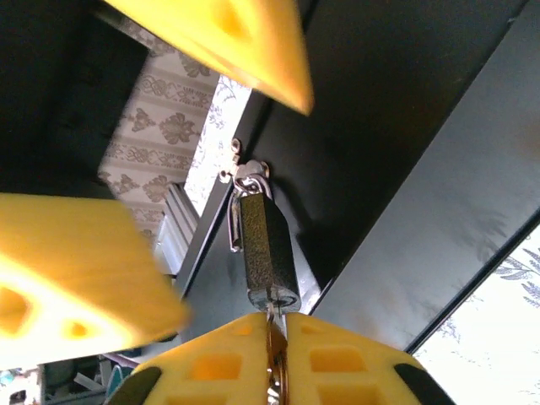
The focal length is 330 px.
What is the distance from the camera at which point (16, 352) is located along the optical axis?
2.58 inches

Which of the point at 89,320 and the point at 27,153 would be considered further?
the point at 27,153

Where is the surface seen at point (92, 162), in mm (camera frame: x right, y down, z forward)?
(-66, -15, 119)

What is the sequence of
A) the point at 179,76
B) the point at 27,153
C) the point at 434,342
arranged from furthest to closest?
1. the point at 179,76
2. the point at 434,342
3. the point at 27,153

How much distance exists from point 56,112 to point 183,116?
0.591 meters

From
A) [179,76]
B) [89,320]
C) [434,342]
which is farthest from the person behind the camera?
[179,76]

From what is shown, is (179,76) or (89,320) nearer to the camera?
(89,320)

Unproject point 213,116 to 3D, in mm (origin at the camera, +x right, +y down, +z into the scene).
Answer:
(-106, -152, 587)

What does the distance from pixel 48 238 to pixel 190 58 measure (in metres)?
0.616

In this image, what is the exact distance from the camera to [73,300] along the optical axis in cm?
6.3

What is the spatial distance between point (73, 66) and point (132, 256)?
0.063 metres

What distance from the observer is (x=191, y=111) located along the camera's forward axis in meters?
0.667

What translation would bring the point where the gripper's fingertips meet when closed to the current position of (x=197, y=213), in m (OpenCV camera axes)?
(-0.141, -0.014, 0.519)

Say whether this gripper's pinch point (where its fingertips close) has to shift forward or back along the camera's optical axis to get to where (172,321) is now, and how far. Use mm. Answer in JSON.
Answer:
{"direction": "back", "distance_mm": 20}

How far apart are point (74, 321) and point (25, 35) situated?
7.9cm

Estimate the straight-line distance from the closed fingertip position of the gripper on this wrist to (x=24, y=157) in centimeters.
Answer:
9.4

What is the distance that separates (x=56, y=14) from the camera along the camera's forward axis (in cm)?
9.1

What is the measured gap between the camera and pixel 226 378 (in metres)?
0.068

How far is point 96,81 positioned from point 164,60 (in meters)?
0.551

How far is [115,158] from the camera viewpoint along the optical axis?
64.4cm

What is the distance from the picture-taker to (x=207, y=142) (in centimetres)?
59.4

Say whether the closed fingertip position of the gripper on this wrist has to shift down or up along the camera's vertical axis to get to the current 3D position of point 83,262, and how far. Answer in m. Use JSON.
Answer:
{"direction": "up", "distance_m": 0.022}

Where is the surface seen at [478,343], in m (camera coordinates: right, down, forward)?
(0.142, 0.098, 0.224)

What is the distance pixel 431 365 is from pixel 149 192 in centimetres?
62.7

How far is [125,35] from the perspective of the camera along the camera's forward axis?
107 mm

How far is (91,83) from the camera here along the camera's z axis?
107 mm
